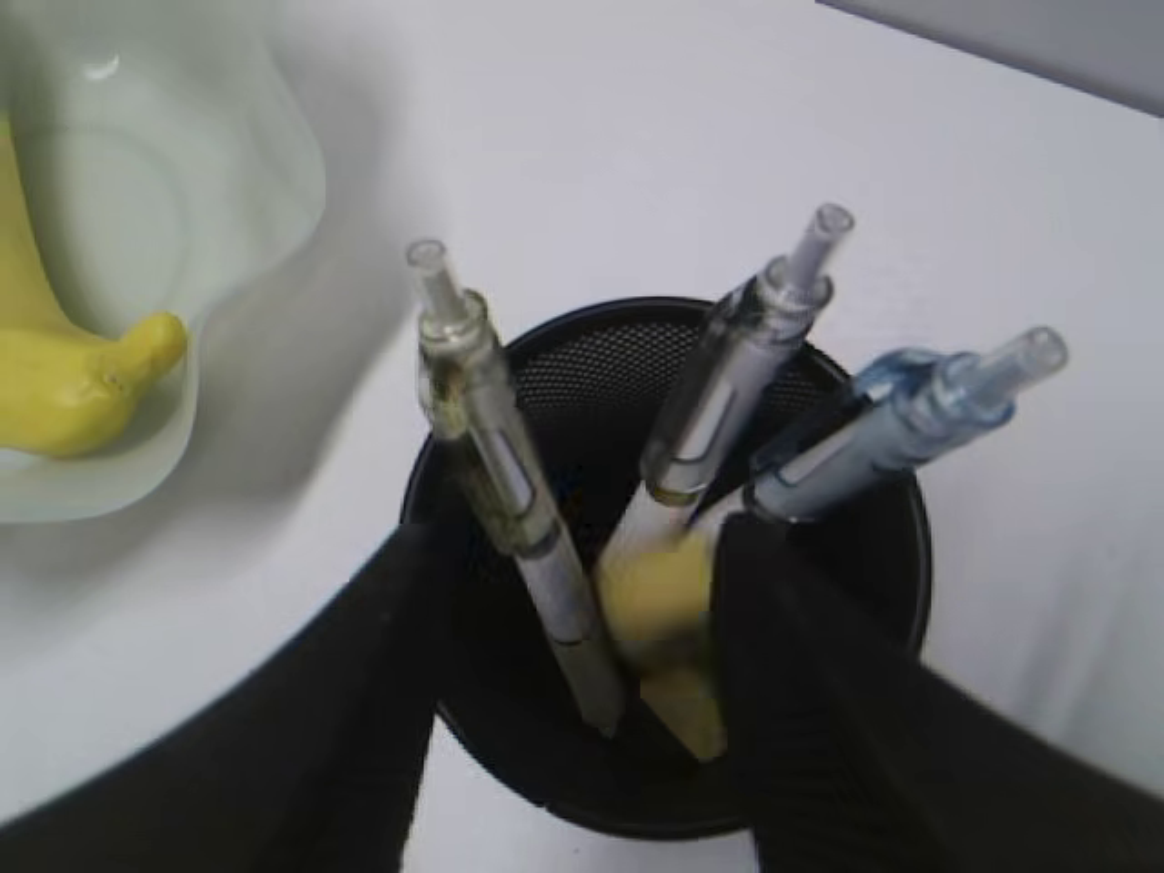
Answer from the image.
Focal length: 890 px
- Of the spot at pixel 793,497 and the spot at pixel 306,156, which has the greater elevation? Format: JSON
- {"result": "spot at pixel 793,497"}
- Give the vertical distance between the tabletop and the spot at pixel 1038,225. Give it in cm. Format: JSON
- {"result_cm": 0.0}
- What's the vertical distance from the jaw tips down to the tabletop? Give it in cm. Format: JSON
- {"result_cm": 10.5}
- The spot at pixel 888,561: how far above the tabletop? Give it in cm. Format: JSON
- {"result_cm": 7.5}
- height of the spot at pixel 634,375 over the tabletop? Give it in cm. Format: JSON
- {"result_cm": 6.9}
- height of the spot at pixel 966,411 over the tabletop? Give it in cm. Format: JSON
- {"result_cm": 11.5}
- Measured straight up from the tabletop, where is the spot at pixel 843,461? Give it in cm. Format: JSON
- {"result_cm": 9.7}
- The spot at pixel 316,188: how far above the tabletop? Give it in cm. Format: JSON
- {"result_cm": 2.8}
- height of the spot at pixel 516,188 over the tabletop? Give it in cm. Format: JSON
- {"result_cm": 0.0}
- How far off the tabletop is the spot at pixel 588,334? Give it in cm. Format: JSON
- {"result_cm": 8.3}
